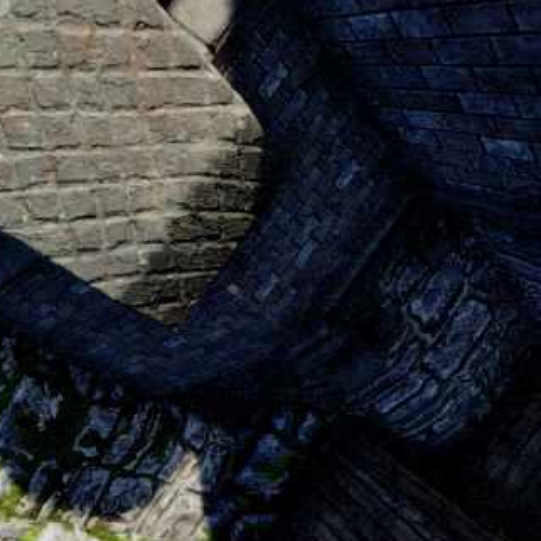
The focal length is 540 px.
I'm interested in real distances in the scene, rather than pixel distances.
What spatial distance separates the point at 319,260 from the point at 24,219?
2438 mm

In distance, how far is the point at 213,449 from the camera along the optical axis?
20.8 feet

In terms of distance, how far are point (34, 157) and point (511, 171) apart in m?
2.90

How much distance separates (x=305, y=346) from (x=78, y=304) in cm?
192

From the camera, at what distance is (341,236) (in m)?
4.66

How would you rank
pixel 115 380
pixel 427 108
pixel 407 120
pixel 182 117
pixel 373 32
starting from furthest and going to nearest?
1. pixel 115 380
2. pixel 407 120
3. pixel 427 108
4. pixel 373 32
5. pixel 182 117

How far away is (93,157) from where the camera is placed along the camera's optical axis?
2928 millimetres

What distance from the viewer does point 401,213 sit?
486cm

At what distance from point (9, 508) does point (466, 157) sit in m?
5.17

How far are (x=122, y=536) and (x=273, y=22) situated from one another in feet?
17.4

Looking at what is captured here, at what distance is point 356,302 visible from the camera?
16.6 ft

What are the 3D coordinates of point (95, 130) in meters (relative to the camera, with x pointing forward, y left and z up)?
(2.90, 0.88, 0.67)

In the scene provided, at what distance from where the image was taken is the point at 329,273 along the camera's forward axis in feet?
15.5

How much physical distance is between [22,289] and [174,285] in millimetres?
1560

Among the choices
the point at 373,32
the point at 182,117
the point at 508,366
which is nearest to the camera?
the point at 182,117

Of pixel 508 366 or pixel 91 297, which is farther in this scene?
pixel 508 366

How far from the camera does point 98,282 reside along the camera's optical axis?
3.10m

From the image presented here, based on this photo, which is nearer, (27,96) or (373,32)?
(27,96)

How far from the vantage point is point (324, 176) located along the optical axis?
440cm

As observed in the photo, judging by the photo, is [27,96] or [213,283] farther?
[213,283]

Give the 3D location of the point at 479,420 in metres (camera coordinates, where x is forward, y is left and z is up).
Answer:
(7.77, -3.13, -2.27)

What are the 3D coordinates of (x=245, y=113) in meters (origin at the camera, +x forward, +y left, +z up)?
(3.33, 0.14, 0.86)

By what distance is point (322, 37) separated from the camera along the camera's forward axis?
3.95 m
